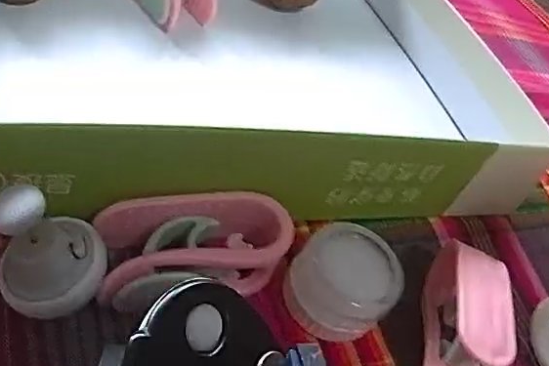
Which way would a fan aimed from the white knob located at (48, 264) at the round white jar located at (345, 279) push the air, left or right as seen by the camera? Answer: right
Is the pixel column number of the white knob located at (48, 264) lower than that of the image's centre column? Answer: yes
